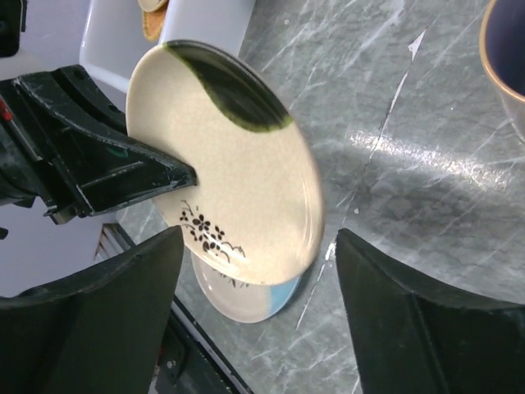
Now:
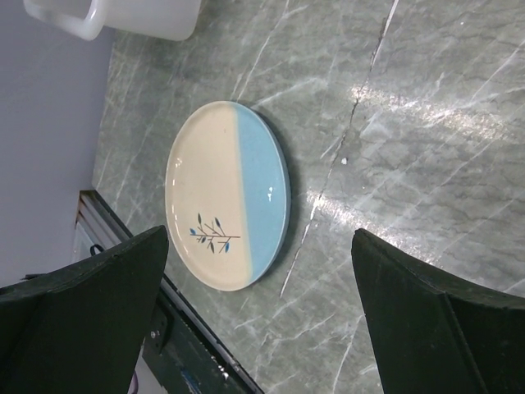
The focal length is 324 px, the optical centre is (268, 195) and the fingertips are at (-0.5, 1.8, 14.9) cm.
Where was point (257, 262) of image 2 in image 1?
[276, 296]
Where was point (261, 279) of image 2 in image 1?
[279, 312]
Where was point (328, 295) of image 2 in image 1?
[341, 328]
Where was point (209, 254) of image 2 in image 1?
[230, 287]
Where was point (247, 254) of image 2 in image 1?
[267, 289]
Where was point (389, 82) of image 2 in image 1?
[394, 149]
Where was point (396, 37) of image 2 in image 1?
[400, 114]
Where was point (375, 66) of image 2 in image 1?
[383, 135]
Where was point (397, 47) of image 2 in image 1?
[401, 121]
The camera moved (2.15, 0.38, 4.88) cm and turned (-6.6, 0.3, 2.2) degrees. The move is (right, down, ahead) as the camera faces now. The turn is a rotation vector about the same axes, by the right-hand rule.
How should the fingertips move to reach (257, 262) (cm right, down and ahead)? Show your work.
Same point in image 1: (276, 296)
Lens distortion: small
With the camera's turn undone = (276, 296) rotated by (6.6, -0.3, -2.2) degrees = (277, 256)
Disparity in x = 277 − 257 = 20 px
Pixels from centre = 277 − 268 = 9 px
Depth = (focal length × move right − pixels from centre × move ahead) ÷ disparity = (324 × 2.15 − 9 × 4.88) ÷ 20 = (696.6 − 43.92) ÷ 20 = 652.68 ÷ 20 = 32.6 cm
Right of the camera = (x − centre x) × depth ÷ focal length = (257 − 268) × 32.6 ÷ 324 = -1.1 cm
Down from the camera = (y − centre y) × depth ÷ focal length = (262 − 195) × 32.6 ÷ 324 = 6.7 cm
From the fingertips = (right, down, depth) − fingertips = (-1.1, 6.7, 32.6) − (-0.5, 1.8, 14.9) = (-0.6, 4.9, 17.7) cm
Between the fingers? no
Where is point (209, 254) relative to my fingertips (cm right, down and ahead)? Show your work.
Same point in image 1: (230, 287)
Lens distortion: small
With the camera's turn undone = (230, 287) rotated by (6.6, -0.3, -2.2) degrees = (232, 249)
Disparity in x = 232 − 209 = 23 px
Pixels from centre = 232 − 268 = -36 px
Depth = (focal length × move right − pixels from centre × move ahead) ÷ disparity = (324 × 2.15 − (-36) × 4.88) ÷ 23 = (696.6 − (-175.68)) ÷ 23 = 872.28 ÷ 23 = 37.9 cm
Right of the camera = (x − centre x) × depth ÷ focal length = (209 − 268) × 37.9 ÷ 324 = -6.9 cm
Down from the camera = (y − centre y) × depth ÷ focal length = (254 − 195) × 37.9 ÷ 324 = 6.9 cm
From the fingertips = (right, down, depth) − fingertips = (-6.9, 6.9, 37.9) − (-0.5, 1.8, 14.9) = (-6.4, 5.1, 23.0) cm
Between the fingers? no
